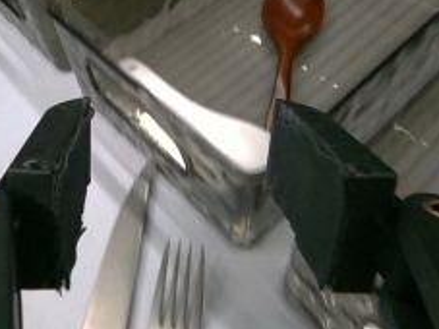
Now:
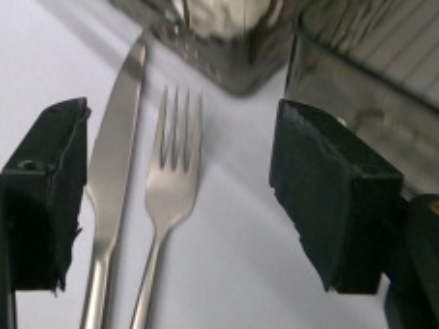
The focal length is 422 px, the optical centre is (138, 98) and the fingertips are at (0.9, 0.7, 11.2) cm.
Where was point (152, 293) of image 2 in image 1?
out of view
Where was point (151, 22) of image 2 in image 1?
[155, 157]
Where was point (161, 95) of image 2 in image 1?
[163, 243]
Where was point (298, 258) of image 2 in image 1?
out of view
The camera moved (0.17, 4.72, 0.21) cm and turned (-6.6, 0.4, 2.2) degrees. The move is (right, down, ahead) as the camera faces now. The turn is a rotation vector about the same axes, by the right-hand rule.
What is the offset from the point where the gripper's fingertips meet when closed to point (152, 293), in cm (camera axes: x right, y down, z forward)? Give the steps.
Same point in image 1: out of view, so can't triangulate
Estimated depth ≈ 17.2 cm
Right of the camera = (x - centre x) · depth / focal length = (152 - 138) · 17.2 / 422 = 0.6 cm
Down from the camera = (y - centre y) · depth / focal length = (293 - 98) · 17.2 / 422 = 7.9 cm
From the fingertips = (right, down, depth) - fingertips = (0.6, 7.9, 17.2) - (0.9, 0.7, 11.2) = (-0.3, 7.2, 6.0) cm
Between the fingers? no
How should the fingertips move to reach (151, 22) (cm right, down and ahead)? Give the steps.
Same point in image 1: (155, 157)
Lens distortion: small
Corrected for the turn = (155, 157) rotated by (6.6, -0.4, -2.2) degrees = (153, 107)
Parallax in y = 107 - 22 = 85 px
Pixels from centre = 107 - 98 = 9 px
Depth = (focal length · move down - pixels from centre · move ahead) / parallax = (422 · 4.72 - 9 · 0.21) / 85 = (1991.84 - 1.89) / 85 = 1989.95 / 85 = 23.4 cm
Right of the camera = (x - centre x) · depth / focal length = (151 - 138) · 23.4 / 422 = 0.7 cm
Down from the camera = (y - centre y) · depth / focal length = (22 - 98) · 23.4 / 422 = -4.2 cm
From the fingertips = (right, down, depth) - fingertips = (0.7, -4.2, 23.4) - (0.9, 0.7, 11.2) = (-0.2, -4.9, 12.2) cm
Between the fingers? no
